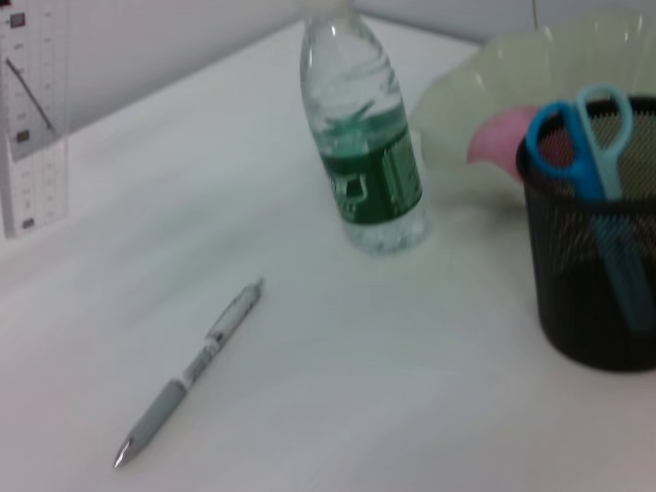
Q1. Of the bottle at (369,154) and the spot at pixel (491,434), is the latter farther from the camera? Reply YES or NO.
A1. NO

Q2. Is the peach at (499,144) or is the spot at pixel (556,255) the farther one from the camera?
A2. the peach at (499,144)

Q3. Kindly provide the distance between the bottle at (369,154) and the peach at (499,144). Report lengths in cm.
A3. approximately 8.6 cm

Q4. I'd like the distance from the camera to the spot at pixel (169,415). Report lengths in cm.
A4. approximately 36.6 cm

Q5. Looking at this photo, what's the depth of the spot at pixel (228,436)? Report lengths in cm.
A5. approximately 34.4 cm

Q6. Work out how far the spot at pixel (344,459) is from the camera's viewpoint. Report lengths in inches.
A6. approximately 12.3 in

